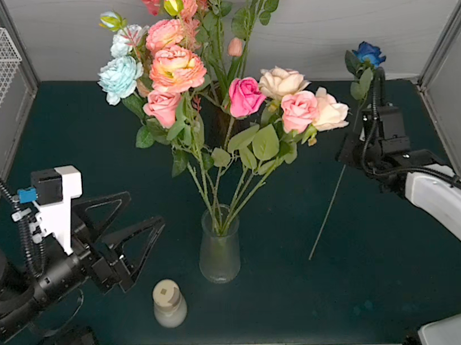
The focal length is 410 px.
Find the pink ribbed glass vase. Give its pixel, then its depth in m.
(212, 117), 0.678 m
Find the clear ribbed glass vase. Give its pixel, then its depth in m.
(219, 258), 0.825 m
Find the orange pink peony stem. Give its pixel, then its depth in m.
(175, 70), 0.558 m
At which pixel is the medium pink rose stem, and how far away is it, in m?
(168, 127), 0.597 m
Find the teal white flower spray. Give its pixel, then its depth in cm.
(119, 79), 59.6 cm
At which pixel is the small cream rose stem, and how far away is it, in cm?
(276, 81), 64.9 cm
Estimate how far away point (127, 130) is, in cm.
61.8
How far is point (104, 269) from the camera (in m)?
0.480
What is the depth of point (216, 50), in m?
0.896
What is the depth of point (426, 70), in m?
1.243
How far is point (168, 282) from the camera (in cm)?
75.4
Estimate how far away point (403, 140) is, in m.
0.698
